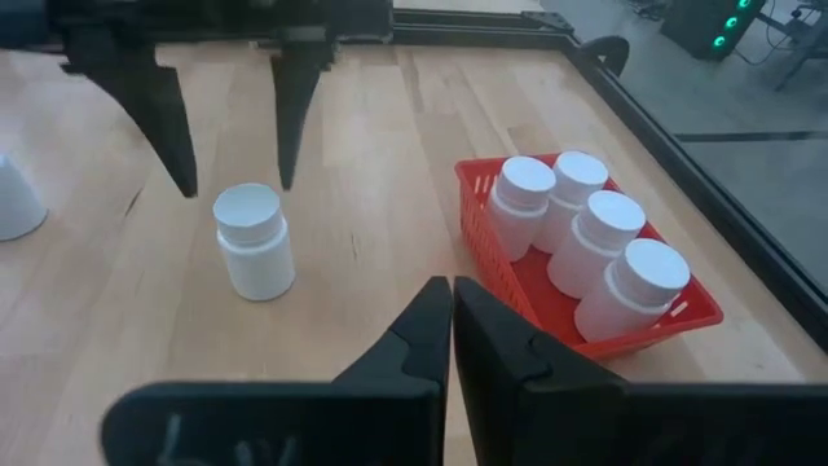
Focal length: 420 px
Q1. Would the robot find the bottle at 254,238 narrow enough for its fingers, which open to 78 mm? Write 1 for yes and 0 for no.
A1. 1

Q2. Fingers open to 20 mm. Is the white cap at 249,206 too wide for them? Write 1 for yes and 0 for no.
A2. 1

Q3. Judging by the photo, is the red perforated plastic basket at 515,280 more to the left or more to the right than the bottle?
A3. right

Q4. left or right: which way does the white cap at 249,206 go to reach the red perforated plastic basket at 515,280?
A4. right

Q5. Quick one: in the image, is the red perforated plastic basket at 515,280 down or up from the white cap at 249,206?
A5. down

